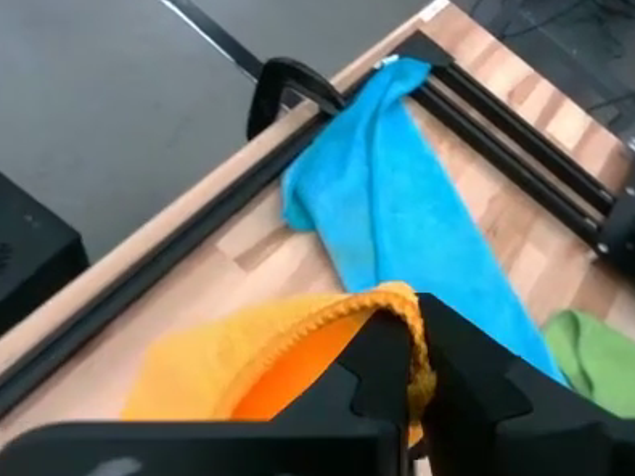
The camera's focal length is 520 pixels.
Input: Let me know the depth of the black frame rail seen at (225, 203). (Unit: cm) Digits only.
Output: 47.4
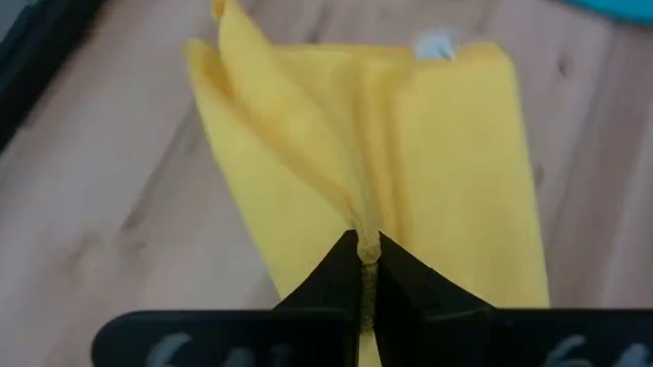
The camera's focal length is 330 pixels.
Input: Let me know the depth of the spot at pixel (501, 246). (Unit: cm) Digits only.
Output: 16.5
